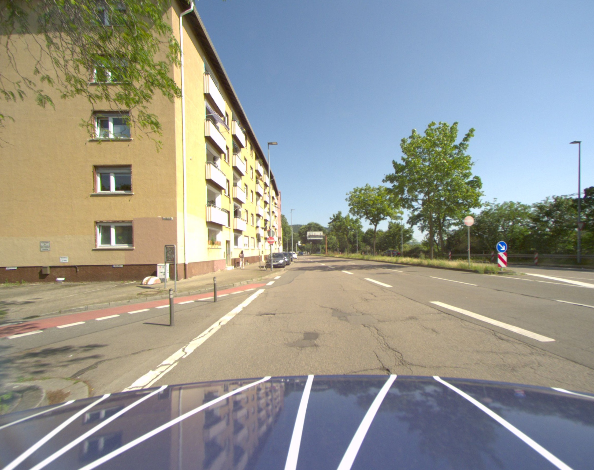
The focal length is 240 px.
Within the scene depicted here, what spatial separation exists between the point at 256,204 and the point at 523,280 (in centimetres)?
2706

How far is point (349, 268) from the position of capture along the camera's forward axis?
20.2 meters

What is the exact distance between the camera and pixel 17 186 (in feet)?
43.9

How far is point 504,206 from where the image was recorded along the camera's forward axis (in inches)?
1036

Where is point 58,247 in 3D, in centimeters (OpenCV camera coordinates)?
(-1199, 66, 1308)

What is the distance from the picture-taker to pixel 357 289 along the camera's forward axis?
969 cm

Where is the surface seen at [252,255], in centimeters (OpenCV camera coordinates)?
(-505, 244, 2889)

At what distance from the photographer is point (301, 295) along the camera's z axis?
9067mm

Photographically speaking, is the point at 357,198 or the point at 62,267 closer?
the point at 62,267

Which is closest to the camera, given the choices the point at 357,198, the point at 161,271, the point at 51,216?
the point at 161,271

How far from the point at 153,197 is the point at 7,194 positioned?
24.0 ft

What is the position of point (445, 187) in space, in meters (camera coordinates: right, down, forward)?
(10.46, -3.29, 16.77)

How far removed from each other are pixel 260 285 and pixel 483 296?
9517 millimetres

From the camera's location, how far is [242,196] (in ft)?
77.8

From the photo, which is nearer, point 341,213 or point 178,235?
point 178,235

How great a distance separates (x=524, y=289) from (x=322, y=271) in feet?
40.8

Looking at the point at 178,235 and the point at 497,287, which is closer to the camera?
the point at 497,287

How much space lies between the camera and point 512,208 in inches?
1028

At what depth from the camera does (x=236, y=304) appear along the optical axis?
792 centimetres

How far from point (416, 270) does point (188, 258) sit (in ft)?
46.9

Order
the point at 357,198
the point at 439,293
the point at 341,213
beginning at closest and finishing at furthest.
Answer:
the point at 439,293 < the point at 357,198 < the point at 341,213

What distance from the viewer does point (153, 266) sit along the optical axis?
1273 cm

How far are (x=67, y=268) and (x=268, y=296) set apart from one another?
11.2 metres
